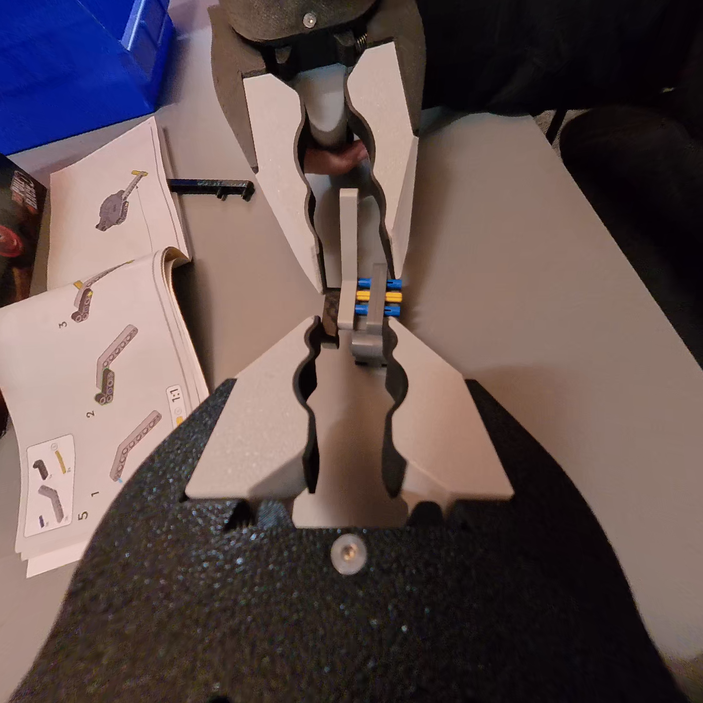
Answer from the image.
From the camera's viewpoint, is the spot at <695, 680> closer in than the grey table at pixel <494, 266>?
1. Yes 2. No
1
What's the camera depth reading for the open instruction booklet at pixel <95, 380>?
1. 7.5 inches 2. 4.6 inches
1
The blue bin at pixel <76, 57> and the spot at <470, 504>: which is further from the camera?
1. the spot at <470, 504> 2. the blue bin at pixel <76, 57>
2
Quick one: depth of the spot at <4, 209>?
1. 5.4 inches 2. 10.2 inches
2
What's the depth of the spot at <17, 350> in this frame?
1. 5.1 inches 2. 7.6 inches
2
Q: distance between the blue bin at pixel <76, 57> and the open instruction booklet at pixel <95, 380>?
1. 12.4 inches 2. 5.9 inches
1
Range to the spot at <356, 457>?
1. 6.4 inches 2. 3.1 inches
1
